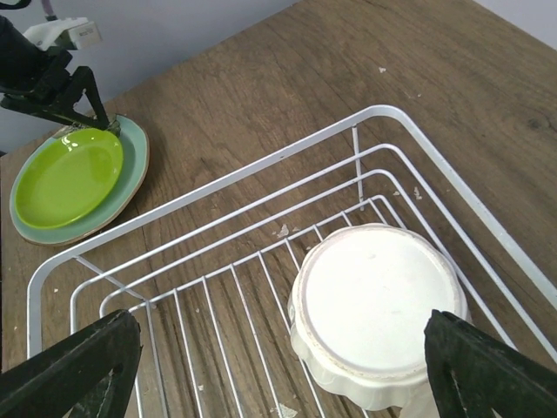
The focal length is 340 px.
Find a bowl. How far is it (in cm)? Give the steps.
Pixel: (374, 305)
Edge pixels: (325, 389), (421, 237)
Span in the image = √((421 − 325)² + (389 − 237)²) = 180 px
Actual span ≈ 13.2 cm
Distance = focal length × actual span ÷ span in the image = 340 × 13.2 ÷ 180 = 24.9 cm
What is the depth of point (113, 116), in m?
0.471
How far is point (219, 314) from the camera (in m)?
0.326
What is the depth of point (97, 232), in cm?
40.2
